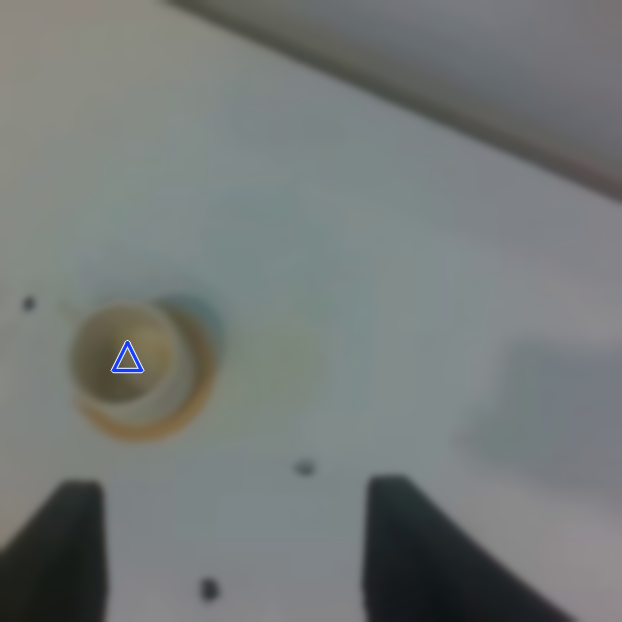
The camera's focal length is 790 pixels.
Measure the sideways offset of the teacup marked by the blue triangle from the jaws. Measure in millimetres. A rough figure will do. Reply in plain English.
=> About 36 millimetres to the left, I think.
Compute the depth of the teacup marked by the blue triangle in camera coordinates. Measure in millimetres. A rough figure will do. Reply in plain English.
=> 398 millimetres or so.
